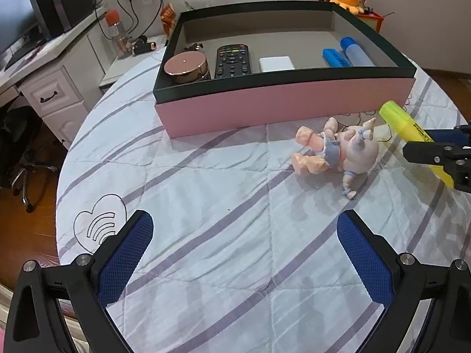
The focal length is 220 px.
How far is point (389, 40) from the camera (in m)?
1.18
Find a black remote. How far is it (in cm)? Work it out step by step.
Position in the image: (233, 62)
Endpoints: (215, 62), (249, 59)
Span in the image = √((249 - 215)² + (62 - 59)²) = 34 px
Real span ≈ 4.3 cm
Depth = focal length · real span / span in the image = 220 · 4.3 / 34 = 27.8 cm
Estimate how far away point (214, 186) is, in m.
0.18
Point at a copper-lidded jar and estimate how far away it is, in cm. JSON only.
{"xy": [189, 66], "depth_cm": 20.1}
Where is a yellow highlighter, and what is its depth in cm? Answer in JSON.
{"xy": [404, 125], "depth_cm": 15.8}
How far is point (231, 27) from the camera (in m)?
0.34
